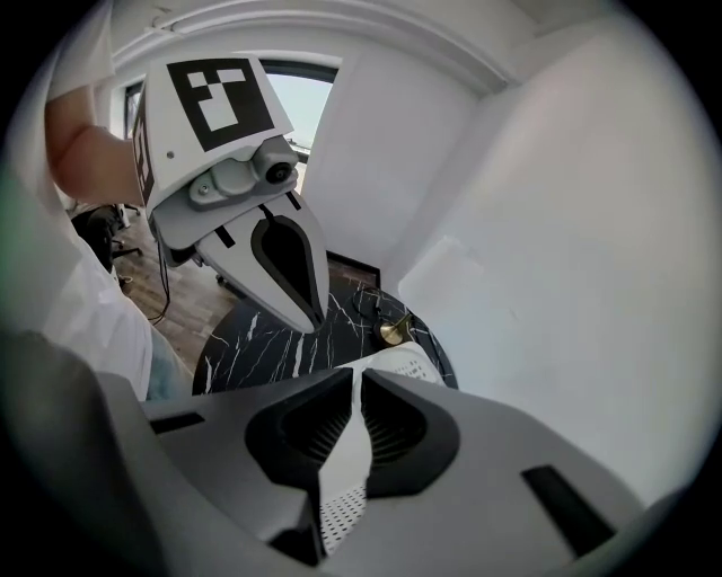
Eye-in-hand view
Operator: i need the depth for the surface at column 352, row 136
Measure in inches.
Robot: around 42.5 inches
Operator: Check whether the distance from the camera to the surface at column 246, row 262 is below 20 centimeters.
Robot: yes
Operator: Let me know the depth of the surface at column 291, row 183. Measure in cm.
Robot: around 10.9 centimeters
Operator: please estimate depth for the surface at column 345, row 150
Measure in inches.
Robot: around 45.5 inches
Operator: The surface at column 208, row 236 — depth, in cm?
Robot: around 7.2 centimeters
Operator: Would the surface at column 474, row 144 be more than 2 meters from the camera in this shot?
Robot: no
